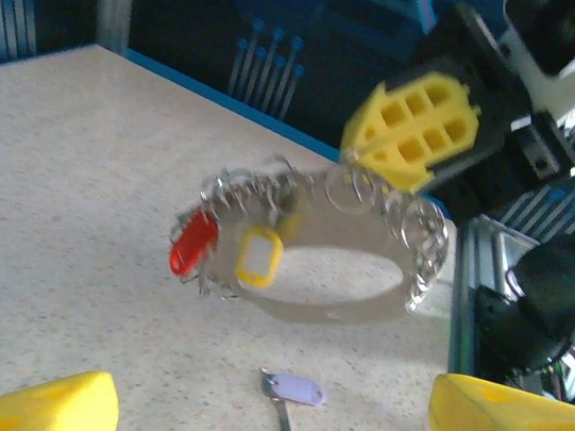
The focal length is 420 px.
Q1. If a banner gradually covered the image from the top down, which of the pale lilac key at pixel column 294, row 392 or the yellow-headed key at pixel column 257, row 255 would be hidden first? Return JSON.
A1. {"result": "the yellow-headed key"}

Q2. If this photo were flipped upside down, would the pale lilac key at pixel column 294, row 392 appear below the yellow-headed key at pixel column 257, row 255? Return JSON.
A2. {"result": "no"}

